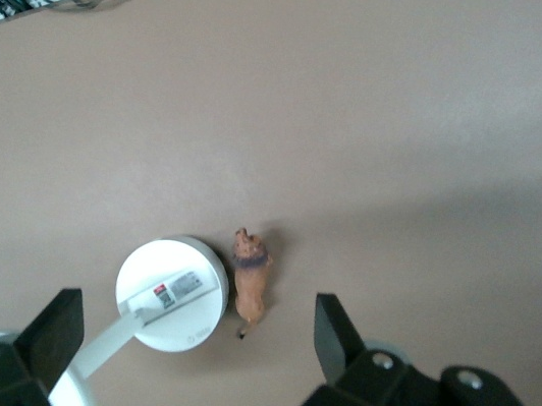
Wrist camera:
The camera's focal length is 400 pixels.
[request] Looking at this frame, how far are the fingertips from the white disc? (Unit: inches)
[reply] 10.8 inches
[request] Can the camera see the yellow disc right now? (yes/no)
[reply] No
